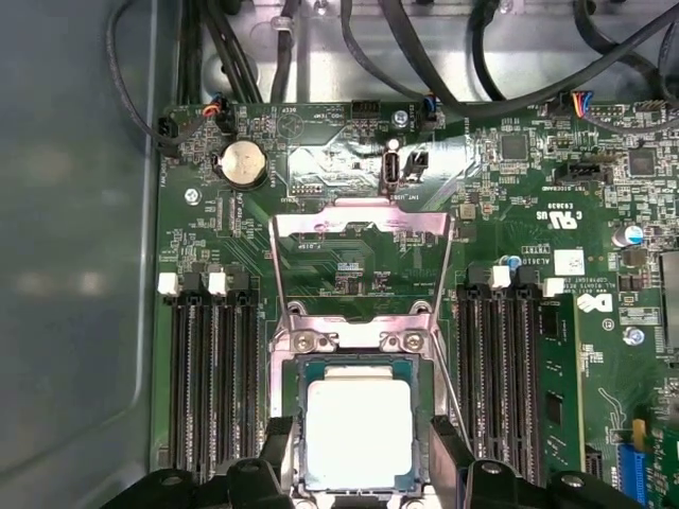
| the cpu at (358, 429) z-depth (mm) | 173 |
| point (274, 80) → the cpu at (358, 429) length (mm) | 169 |
| estimated 3D distance, point (476, 106) to point (485, 156) (mm) | 23 |
| point (485, 156) camera range (mm) | 191 |
| viewer distance to point (430, 413) (mm) | 178 |
